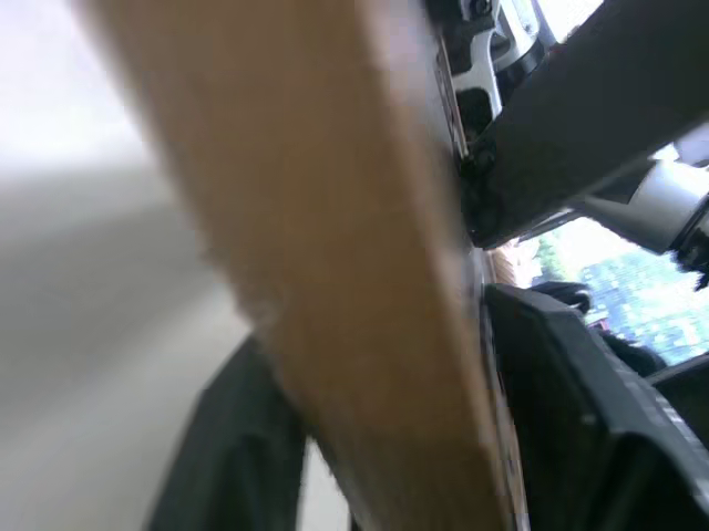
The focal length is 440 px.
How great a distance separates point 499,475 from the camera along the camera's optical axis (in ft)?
0.204

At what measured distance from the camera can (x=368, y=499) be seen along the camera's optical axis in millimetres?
68

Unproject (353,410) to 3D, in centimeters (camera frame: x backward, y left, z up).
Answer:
(-6.3, 0.0, -2.1)

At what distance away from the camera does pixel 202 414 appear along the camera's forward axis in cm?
6.4

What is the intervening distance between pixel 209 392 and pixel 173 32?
0.168ft

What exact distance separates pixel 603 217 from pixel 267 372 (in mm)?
333

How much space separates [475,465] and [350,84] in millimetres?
55

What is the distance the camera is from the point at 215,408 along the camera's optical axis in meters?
0.064

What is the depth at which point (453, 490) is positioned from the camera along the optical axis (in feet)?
0.209

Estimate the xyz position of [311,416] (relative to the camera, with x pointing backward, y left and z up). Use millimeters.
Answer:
(-65, 6, -22)

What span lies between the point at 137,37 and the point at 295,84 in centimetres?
2.2

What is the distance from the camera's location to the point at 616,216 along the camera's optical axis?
31.7 cm

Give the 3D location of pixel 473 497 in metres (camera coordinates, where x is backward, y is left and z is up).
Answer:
(-0.064, -0.018, -0.034)

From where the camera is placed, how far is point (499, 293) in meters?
0.084

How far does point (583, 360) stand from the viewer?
6.4cm

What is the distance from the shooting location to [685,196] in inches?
11.44
